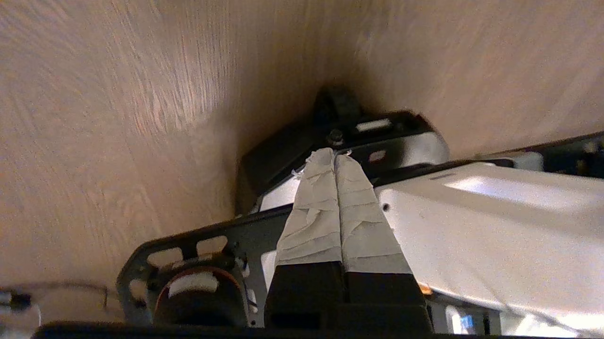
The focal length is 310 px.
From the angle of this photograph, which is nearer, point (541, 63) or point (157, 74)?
point (157, 74)

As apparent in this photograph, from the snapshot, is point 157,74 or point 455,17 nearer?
point 157,74

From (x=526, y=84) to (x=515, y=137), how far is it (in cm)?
23.2

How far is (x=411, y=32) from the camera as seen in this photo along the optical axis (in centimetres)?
76.5

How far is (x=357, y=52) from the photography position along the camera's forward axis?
73.8 centimetres

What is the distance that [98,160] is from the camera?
640 millimetres

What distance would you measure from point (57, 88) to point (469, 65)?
101.1 centimetres

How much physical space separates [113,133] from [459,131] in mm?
1018

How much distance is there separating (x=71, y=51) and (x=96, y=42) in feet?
0.142

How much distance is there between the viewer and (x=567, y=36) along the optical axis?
93.7cm

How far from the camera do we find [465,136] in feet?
3.512

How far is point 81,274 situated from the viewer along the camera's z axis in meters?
0.800

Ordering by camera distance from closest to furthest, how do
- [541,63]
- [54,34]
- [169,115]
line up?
1. [54,34]
2. [169,115]
3. [541,63]

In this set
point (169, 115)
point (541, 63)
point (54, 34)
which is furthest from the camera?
point (541, 63)

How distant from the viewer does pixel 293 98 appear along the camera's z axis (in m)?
0.738

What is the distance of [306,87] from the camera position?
2.412ft

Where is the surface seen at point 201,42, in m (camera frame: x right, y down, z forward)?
(-0.198, -0.254, 0.579)

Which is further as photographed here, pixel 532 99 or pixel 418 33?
pixel 532 99

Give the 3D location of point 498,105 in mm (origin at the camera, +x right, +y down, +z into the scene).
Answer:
(668, -240, 1043)

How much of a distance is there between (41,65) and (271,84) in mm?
414

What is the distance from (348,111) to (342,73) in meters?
0.161

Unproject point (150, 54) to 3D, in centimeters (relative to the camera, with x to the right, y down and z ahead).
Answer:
(-28.5, -22.3, 55.6)

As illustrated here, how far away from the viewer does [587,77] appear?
3.693 ft
